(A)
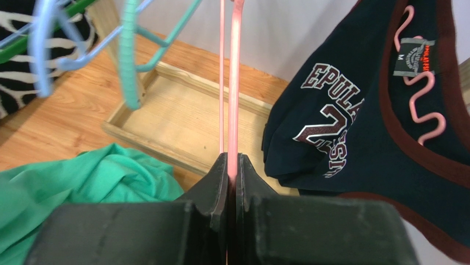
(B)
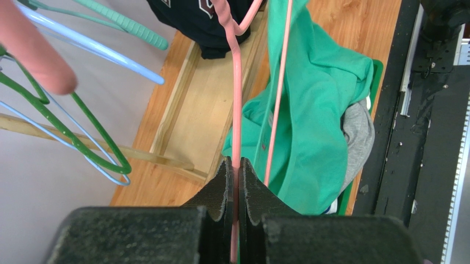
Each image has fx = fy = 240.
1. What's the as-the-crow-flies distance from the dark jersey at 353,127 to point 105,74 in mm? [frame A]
About 656mm
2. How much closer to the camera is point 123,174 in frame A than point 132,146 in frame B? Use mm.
427mm
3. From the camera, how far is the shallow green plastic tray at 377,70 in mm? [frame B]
About 505mm
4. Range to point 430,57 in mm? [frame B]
About 517mm
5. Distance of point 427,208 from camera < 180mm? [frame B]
No
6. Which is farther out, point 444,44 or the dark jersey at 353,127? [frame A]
The dark jersey at 353,127
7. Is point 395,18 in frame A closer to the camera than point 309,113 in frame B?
Yes
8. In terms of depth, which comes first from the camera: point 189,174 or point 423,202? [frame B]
Point 423,202
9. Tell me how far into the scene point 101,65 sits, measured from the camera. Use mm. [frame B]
About 679mm
